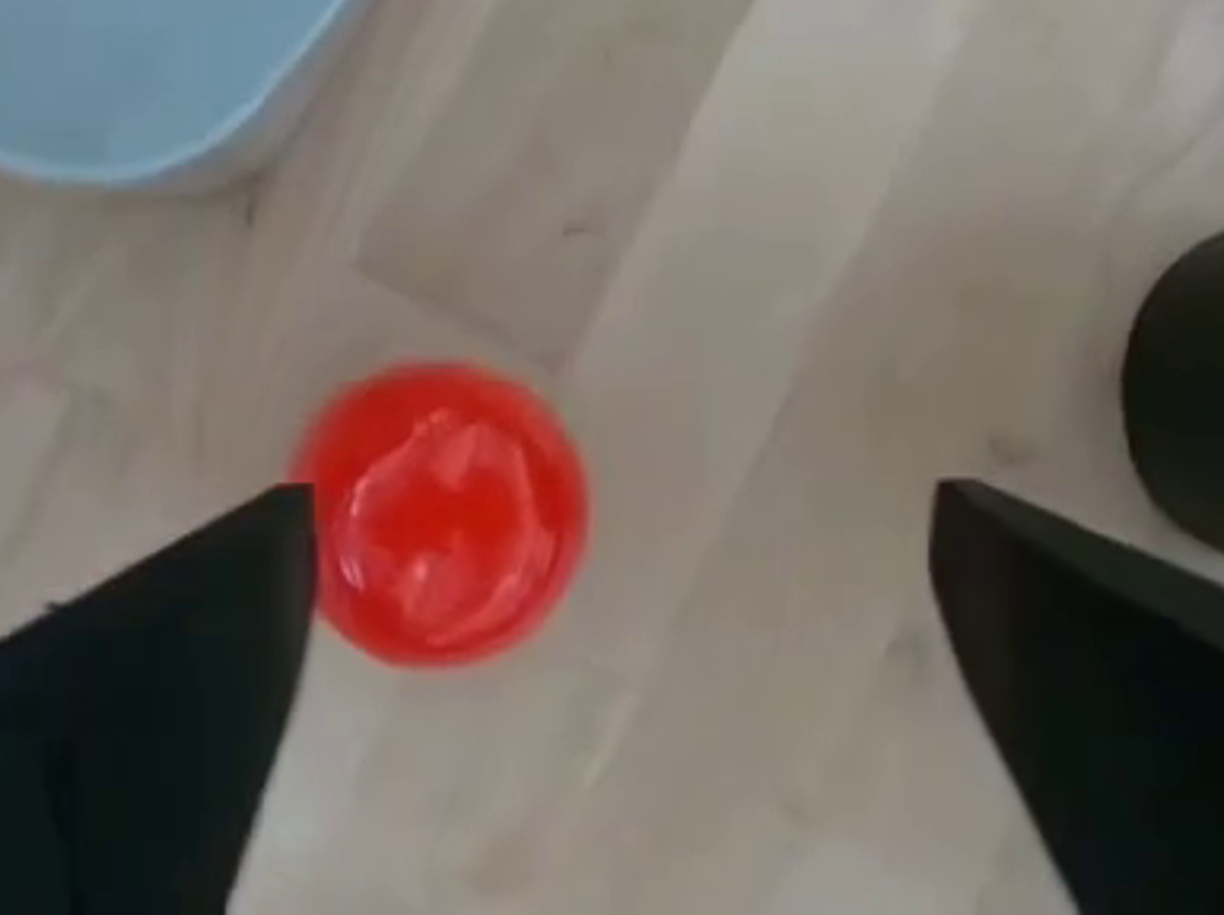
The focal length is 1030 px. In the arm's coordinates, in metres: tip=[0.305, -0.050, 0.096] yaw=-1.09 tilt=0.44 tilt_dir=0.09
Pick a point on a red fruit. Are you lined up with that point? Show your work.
Red fruit: at (440, 513)
Spot straight below the gripper: (518, 475)
Offset right in the picture ≈ -0.013 m
Offset up in the picture ≈ -0.006 m
Picture right, in the arm's axes = (cos(yaw), sin(yaw)) = (cos(-1.09), sin(-1.09)) = (0.462, -0.887)
Picture up, in the arm's axes = (-sin(yaw), cos(yaw)) = (0.887, 0.462)
Move = offset right × picture right + offset up × picture up = -0.013 × (0.462, -0.887) + (-0.006) × (0.887, 0.462) = (-0.011, 0.009) m
Goal = tip + move = (0.305, -0.050) + (-0.011, 0.009) = (0.294, -0.041) m
Length of the move = √((-0.011)² + 0.009²) = 0.014 m
Lined up (within 0.02 m)? 0.014 < 0.02, so yes
